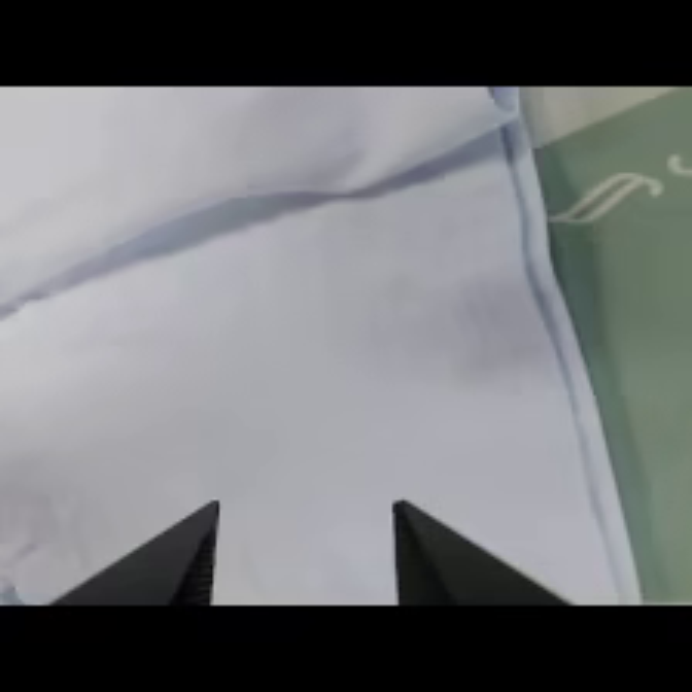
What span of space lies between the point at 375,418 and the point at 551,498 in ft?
0.228

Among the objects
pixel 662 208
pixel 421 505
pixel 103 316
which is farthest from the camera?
pixel 103 316

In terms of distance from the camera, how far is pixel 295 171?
10.35 inches

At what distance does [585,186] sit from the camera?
197 mm

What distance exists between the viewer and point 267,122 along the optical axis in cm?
26.6

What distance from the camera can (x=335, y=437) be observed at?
282mm

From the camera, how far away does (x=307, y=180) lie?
0.260 m

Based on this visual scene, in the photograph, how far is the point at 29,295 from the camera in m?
0.386

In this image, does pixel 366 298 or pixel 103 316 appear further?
pixel 103 316

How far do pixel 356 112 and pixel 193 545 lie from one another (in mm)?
157

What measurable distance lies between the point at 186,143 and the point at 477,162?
13.5 cm

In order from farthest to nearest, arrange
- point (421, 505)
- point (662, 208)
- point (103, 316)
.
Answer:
point (103, 316), point (421, 505), point (662, 208)

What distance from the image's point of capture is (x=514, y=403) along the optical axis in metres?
0.225

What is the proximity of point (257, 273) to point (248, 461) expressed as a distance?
0.087 meters

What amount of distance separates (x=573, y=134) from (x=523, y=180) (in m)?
0.018

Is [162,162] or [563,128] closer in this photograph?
[563,128]

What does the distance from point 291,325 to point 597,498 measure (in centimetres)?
12.9

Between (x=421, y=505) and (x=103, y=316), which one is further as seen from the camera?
(x=103, y=316)

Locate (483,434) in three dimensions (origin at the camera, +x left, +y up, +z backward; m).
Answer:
(-0.061, -0.017, -0.236)

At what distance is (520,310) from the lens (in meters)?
0.217

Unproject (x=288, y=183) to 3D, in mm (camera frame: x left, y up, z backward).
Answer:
(4, 76, -266)

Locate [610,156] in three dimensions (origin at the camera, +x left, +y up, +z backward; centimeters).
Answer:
(-8.3, 6.1, -19.1)

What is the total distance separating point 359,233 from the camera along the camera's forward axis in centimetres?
25.1
